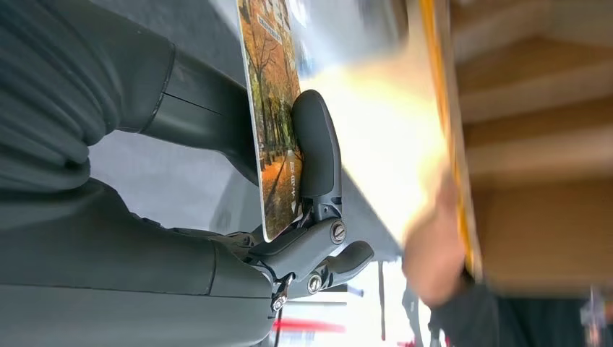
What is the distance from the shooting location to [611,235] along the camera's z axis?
166mm
